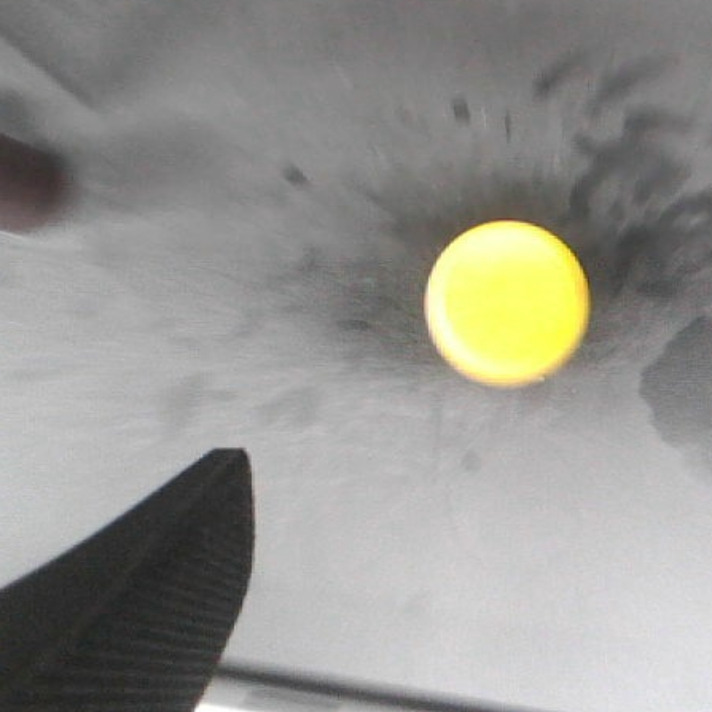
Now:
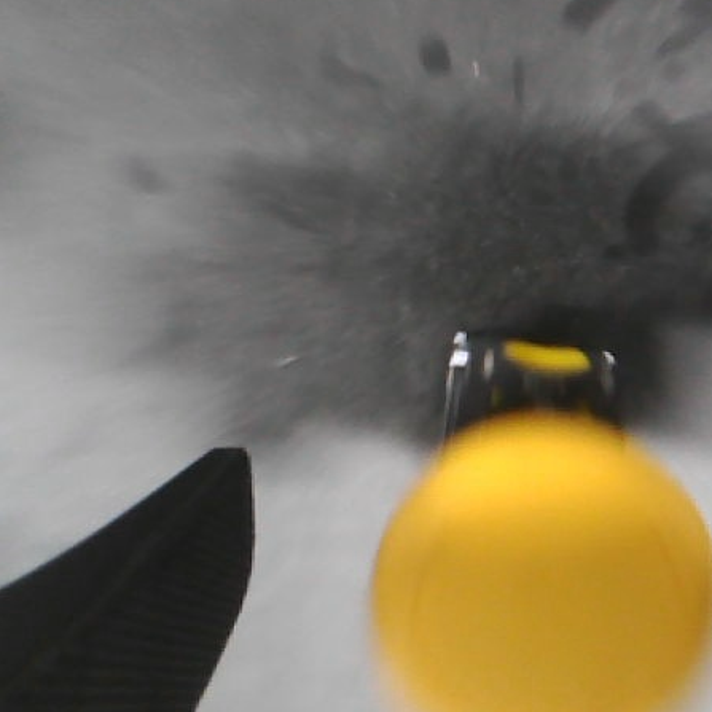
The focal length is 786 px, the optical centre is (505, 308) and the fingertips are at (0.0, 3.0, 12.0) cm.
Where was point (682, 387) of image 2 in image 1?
[601, 309]
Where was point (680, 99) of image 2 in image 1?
[599, 131]
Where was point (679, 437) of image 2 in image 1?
[601, 339]
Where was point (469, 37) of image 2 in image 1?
[480, 98]
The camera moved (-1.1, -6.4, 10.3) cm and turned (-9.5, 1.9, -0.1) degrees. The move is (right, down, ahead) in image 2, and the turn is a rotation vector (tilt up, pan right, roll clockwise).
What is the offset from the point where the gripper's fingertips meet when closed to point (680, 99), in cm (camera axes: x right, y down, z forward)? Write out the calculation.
Match in image 1: (599, 131)
Lens distortion: small
With the camera's turn undone = (599, 131) rotated by (9.5, -1.9, 0.1) degrees = (577, -12)
Shift in y = -12 − 99 = -111 px
Pixels from centre = -12 − 308 = -320 px
Depth = (focal length × move down − pixels from centre × move ahead) ÷ shift = (786 × (-6.4) − (-320) × 10.3) ÷ (-111) = (-5030.4 − (-3296)) ÷ (-111) = -1734.4 ÷ (-111) = 15.6 cm
Right of the camera = (x − centre x) × depth ÷ focal length = (680 − 505) × 15.6 ÷ 786 = 3.5 cm
Down from the camera = (y − centre y) × depth ÷ focal length = (99 − 308) × 15.6 ÷ 786 = -4.1 cm
From the fingertips = (right, down, depth) − fingertips = (3.5, -4.1, 15.6) − (0.0, 3.0, 12.0) = (3.5, -7.1, 3.6) cm
Between the fingers? no
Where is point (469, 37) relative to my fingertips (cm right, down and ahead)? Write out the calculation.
Match in image 1: (480, 98)
Lens distortion: small
With the camera's turn undone = (480, 98) rotated by (9.5, -1.9, 0.1) degrees = (452, -50)
Shift in y = -50 − 37 = -87 px
Pixels from centre = -50 − 308 = -358 px
Depth = (focal length × move down − pixels from centre × move ahead) ÷ shift = (786 × (-6.4) − (-358) × 10.3) ÷ (-87) = (-5030.4 − (-3687.4)) ÷ (-87) = -1343 ÷ (-87) = 15.4 cm
Right of the camera = (x − centre x) × depth ÷ focal length = (469 − 505) × 15.4 ÷ 786 = -0.7 cm
Down from the camera = (y − centre y) × depth ÷ focal length = (37 − 308) × 15.4 ÷ 786 = -5.3 cm
From the fingertips = (right, down, depth) − fingertips = (-0.7, -5.3, 15.4) − (0.0, 3.0, 12.0) = (-0.7, -8.3, 3.4) cm
Between the fingers? no
